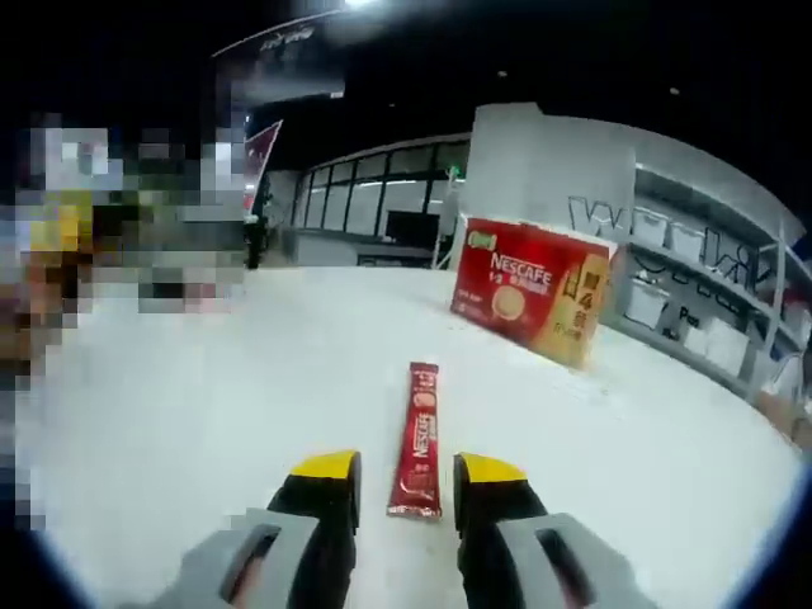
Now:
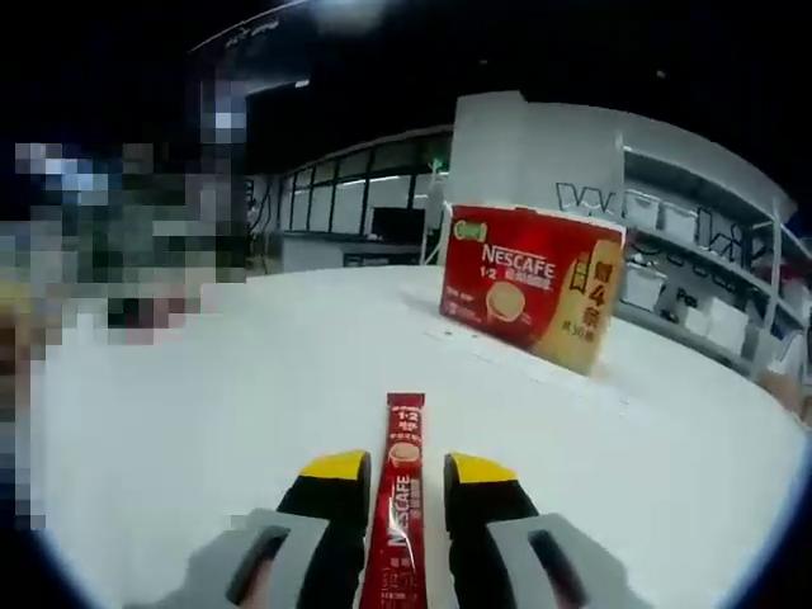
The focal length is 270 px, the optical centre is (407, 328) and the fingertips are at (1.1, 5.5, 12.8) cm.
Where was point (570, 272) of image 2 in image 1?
[563, 280]
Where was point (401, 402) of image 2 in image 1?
[420, 369]
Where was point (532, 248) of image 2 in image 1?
[533, 258]
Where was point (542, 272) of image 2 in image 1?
[540, 279]
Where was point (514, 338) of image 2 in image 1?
[515, 334]
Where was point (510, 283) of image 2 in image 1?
[514, 288]
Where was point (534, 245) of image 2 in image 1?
[535, 256]
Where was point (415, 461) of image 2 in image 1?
[433, 406]
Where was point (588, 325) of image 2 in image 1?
[576, 326]
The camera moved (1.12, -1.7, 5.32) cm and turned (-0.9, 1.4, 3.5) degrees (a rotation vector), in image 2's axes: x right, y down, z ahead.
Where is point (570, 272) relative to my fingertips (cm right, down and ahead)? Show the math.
In image 1: (563, 280)
Lens distortion: noticeable, but triangulation still works here
With the camera's turn undone = (563, 280) rotated by (0.9, -1.4, -3.5) degrees = (552, 267)
Parallax in x = 552 − 570 = -18 px
Pixels from centre = 552 − 407 = 145 px
Depth = (focal length × move right − pixels from centre × move ahead) ÷ parallax = (270 × 1.12 − 145 × 5.32) ÷ (-18) = (302.4 − 771.4) ÷ (-18) = -469 ÷ (-18) = 26.1 cm
Right of the camera ≈ 18.5 cm
Down from the camera ≈ -6.4 cm
From the fingertips = (right, down, depth) − fingertips = (18.5, -6.4, 26.1) − (1.1, 5.5, 12.8) = (17.4, -11.9, 13.3) cm
Would closing now pinch that exact spot? no
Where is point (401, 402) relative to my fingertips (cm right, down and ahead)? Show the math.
In image 1: (420, 369)
Lens distortion: small
With the camera's turn undone = (420, 369) rotated by (0.9, -1.4, -3.5) degrees = (416, 364)
Parallax in y = 364 − 402 = -38 px
Pixels from centre = 364 − 328 = 36 px
Depth = (focal length × move down − pixels from centre × move ahead) ÷ parallax = (270 × (-1.7) − 36 × 5.32) ÷ (-38) = (-459 − 191.52) ÷ (-38) = -650.52 ÷ (-38) = 17.1 cm
Right of the camera = (x − centre x) × depth ÷ focal length = (401 − 407) × 17.1 ÷ 270 = -0.4 cm
Down from the camera = (y − centre y) × depth ÷ focal length = (402 − 328) × 17.1 ÷ 270 = 4.7 cm
From the fingertips = (right, down, depth) − fingertips = (-0.4, 4.7, 17.1) − (1.1, 5.5, 12.8) = (-1.5, -0.8, 4.3) cm
Would closing now pinch that exact spot? no
